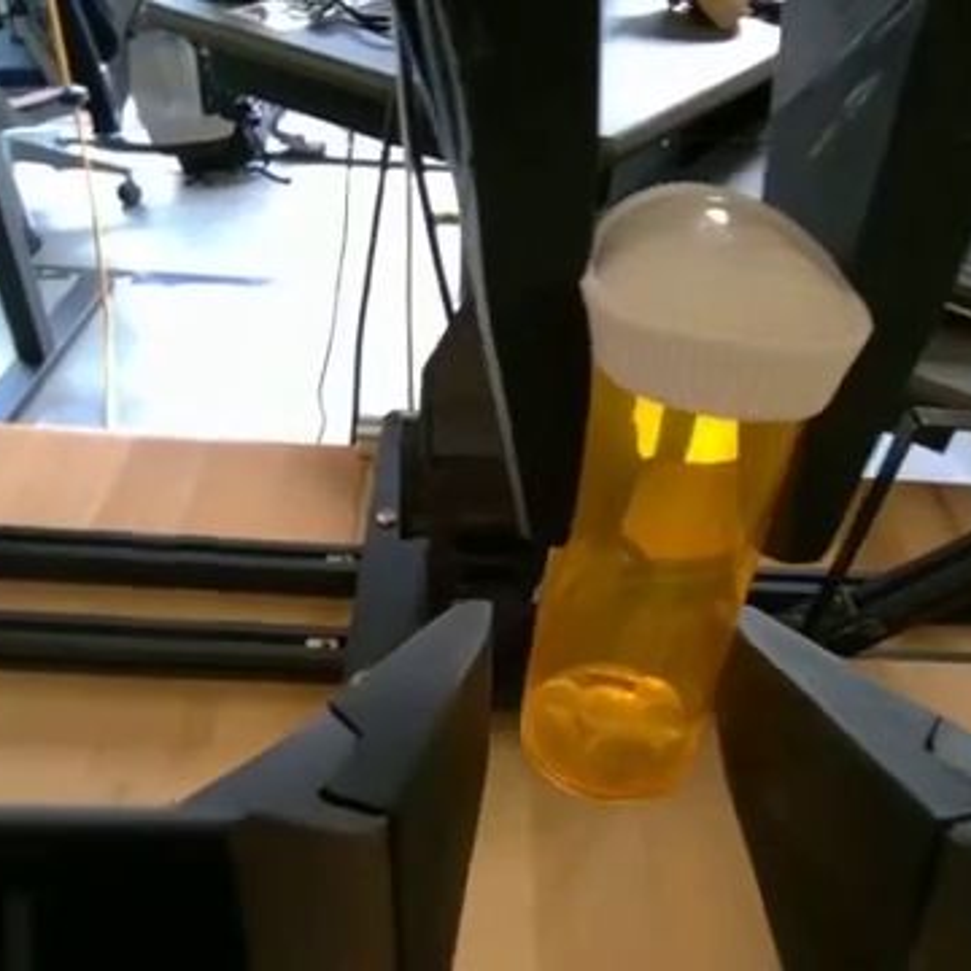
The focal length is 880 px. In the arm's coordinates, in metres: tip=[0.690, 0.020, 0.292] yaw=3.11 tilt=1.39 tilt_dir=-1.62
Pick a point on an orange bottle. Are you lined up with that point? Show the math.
Orange bottle: at (670, 527)
Where the gripper would land if lowered vertically: (608, 645)
Gap right in the image ≈ 0.003 m
Gap up in the image ≈ -0.005 m (measured in the arm's xy plane; from this camera angle, the point appears above the landing spot)
Image right, in the arm's axes = (cos(yaw), sin(yaw)) = (cos(3.11), sin(3.11)) = (-1.000, 0.032)
Image up, in the arm's axes = (-sin(yaw), cos(yaw)) = (-0.032, -1.000)
Move = gap right × image right + gap up × image up = 0.003 × (-1.000, 0.032) + (-0.005) × (-0.032, -1.000) = (-0.003, 0.005) m
Goal = tip + move = (0.690, 0.020) + (-0.003, 0.005) = (0.687, 0.025) m
Length of the move = √((-0.003)² + 0.005²) = 0.006 m
Lined up (within 0.02 m)? 0.006 < 0.02, so yes
